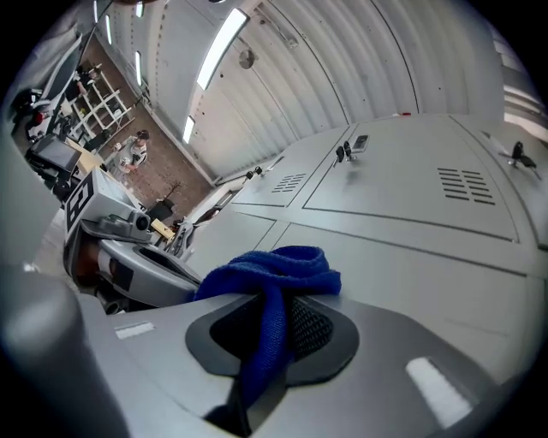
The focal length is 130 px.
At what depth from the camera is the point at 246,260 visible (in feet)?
0.338

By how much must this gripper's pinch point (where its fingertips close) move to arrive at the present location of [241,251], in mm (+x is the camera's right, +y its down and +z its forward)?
(-45, -3, 91)

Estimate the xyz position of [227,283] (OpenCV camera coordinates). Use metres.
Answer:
(-0.036, 0.049, 0.091)

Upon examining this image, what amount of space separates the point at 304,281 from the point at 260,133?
243.0 cm

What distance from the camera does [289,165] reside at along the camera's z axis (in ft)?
1.169

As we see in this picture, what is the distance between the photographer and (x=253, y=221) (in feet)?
0.786

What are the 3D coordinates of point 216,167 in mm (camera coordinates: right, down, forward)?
(-1932, -1778, 3946)

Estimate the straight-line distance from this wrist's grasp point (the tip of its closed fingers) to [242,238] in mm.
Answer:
127

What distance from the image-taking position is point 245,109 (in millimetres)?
1669

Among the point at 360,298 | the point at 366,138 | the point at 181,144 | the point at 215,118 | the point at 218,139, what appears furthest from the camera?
the point at 181,144

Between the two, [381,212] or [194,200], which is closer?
[381,212]

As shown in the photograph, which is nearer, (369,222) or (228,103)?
(369,222)

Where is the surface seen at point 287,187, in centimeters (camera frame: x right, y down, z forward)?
(2.8, -6.8, 26.5)

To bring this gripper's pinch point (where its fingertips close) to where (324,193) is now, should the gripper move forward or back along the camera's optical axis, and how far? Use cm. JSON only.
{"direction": "forward", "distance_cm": 7.8}

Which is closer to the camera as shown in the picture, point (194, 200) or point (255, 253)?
point (255, 253)

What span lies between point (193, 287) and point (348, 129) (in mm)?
528

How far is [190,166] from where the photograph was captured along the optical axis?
12.686 ft

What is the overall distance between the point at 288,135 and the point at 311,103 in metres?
0.604

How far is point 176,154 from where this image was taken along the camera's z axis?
3493 millimetres

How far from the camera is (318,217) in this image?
0.160 meters

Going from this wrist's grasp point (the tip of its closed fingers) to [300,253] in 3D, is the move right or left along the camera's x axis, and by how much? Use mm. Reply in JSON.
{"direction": "right", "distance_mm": 30}

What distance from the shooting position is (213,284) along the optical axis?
0.299 feet

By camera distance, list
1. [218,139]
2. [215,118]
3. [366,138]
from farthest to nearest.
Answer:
[218,139]
[215,118]
[366,138]

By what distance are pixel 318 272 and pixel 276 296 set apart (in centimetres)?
3.6

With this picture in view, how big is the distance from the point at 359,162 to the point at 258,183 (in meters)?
0.284

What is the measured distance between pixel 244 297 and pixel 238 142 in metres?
2.981

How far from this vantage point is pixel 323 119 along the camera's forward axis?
1251 mm
